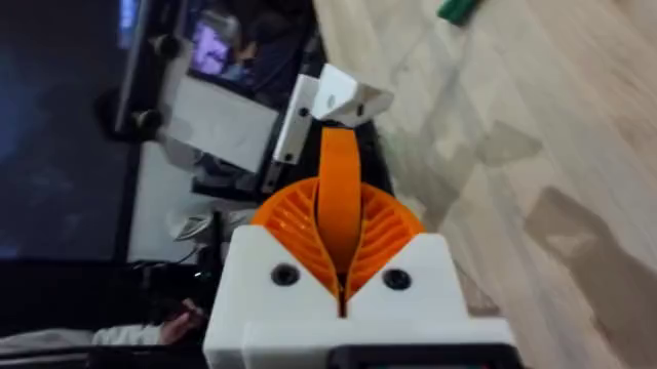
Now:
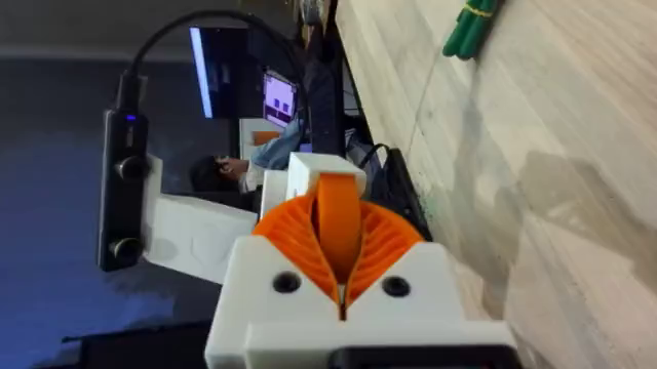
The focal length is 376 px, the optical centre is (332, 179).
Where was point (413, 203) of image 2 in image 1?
[374, 142]
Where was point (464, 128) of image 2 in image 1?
[437, 80]
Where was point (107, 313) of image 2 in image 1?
out of view
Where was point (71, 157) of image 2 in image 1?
out of view
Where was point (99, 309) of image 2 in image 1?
out of view
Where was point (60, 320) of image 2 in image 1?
out of view
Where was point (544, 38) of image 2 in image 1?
[519, 14]
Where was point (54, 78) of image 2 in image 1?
out of view
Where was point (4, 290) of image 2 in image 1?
out of view
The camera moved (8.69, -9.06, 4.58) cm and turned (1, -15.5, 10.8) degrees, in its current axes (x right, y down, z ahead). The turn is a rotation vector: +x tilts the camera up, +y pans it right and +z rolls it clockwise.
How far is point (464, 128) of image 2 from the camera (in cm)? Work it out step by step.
Match in image 1: (437, 80)
Lens distortion: small
With the camera's turn undone = (437, 80) rotated by (-1, 15.5, -10.8) degrees = (534, 46)
Parallax in y = 46 - 128 = -82 px
Pixels from centre = 46 - 179 = -133 px
Depth = (focal length * move down - pixels from centre * move ahead) / parallax = (376 * (-9.06) - (-133) * 4.58) / (-82) = (-3406.56 - (-609.14)) / (-82) = -2797.42 / (-82) = 34.1 cm
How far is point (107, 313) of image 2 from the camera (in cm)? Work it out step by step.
Match in image 1: out of view, so can't triangulate
Estimated depth ~ 152.0 cm
